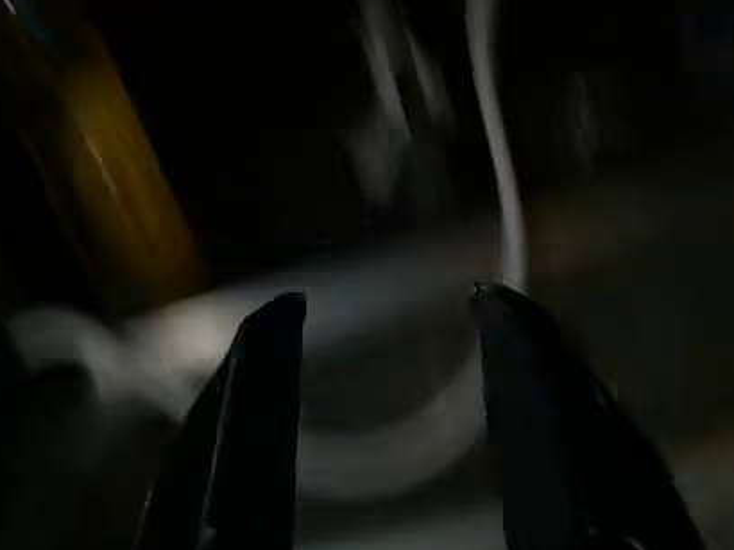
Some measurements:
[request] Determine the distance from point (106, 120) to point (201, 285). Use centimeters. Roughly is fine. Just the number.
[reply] 12
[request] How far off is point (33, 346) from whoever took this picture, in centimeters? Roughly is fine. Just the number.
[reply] 46
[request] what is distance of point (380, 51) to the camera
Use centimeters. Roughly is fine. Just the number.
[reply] 41
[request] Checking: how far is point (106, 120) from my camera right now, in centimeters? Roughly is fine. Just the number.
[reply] 43
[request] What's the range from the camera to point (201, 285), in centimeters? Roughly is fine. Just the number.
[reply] 47
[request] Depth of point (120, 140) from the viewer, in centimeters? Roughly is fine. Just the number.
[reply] 44
